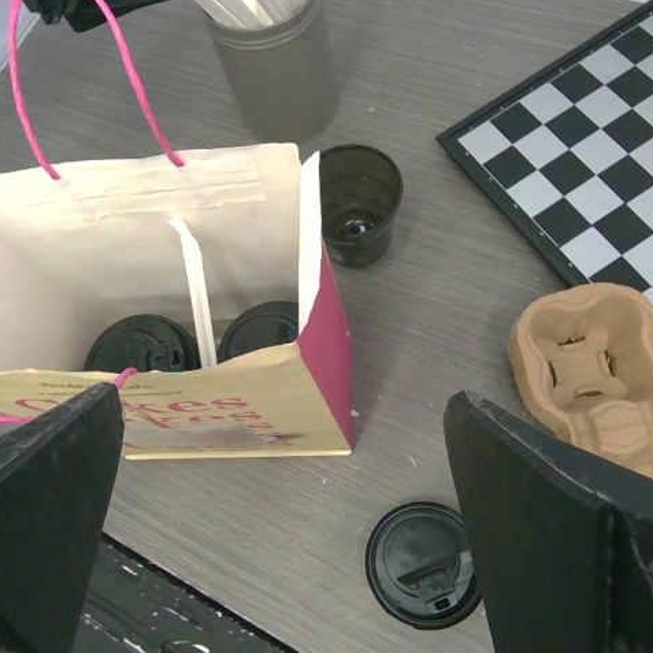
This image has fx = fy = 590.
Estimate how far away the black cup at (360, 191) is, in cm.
52.1
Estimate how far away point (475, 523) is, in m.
0.125
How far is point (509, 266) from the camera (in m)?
0.539
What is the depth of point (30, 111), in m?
0.705
